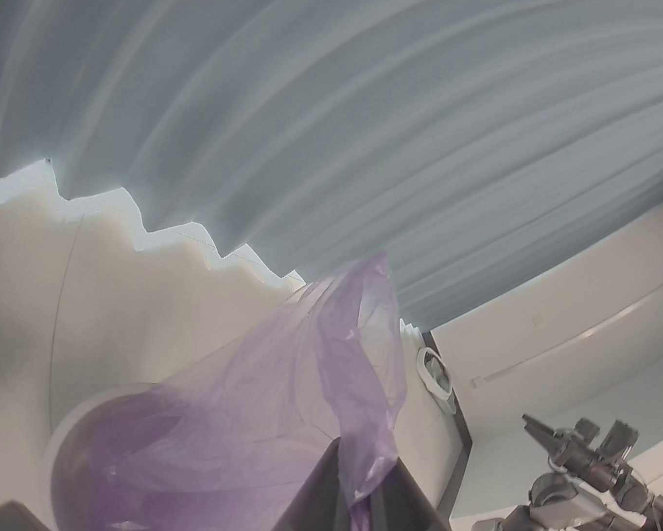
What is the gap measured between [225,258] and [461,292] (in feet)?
4.346

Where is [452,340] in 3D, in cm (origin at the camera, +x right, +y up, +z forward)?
(99.2, -59.7, 185.3)

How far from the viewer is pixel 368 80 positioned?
47.1 centimetres

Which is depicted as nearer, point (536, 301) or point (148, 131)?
point (148, 131)

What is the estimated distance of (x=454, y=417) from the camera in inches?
62.96

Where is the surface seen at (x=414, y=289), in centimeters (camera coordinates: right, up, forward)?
(41.8, -11.6, 122.2)

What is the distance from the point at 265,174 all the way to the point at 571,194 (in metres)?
1.195

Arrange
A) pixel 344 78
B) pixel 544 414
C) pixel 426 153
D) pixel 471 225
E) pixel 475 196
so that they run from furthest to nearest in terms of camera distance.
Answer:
pixel 544 414 → pixel 471 225 → pixel 475 196 → pixel 426 153 → pixel 344 78

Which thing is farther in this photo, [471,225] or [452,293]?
[452,293]

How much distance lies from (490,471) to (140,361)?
1.690m

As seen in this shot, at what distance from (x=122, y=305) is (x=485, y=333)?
2.120 meters

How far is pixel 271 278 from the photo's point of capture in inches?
34.31

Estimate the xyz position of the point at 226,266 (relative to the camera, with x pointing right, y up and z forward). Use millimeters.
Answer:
(-311, 2, 730)

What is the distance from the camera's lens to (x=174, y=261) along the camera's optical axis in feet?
1.927

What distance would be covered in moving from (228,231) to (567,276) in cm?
214.4

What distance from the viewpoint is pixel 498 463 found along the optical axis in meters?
1.008

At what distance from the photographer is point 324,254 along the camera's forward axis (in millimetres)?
882

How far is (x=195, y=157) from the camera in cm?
44.0

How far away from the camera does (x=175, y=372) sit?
17.27 inches

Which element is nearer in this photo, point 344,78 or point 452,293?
point 344,78

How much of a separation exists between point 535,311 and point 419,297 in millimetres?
1081

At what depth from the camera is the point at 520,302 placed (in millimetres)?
1594

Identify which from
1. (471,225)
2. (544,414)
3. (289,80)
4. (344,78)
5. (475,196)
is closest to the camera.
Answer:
(289,80)
